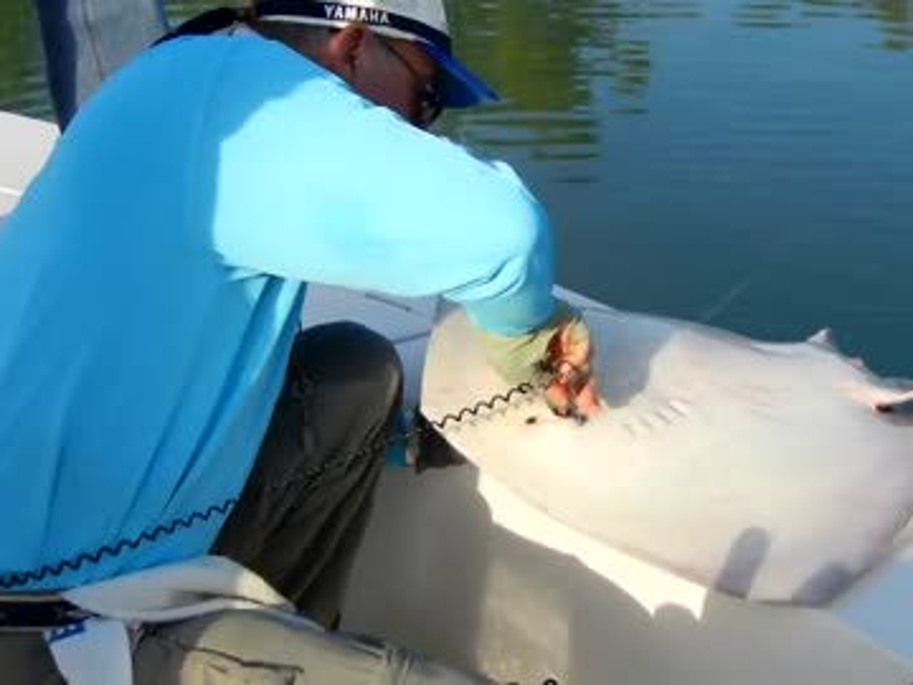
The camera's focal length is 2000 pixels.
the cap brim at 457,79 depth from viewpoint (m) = 2.39
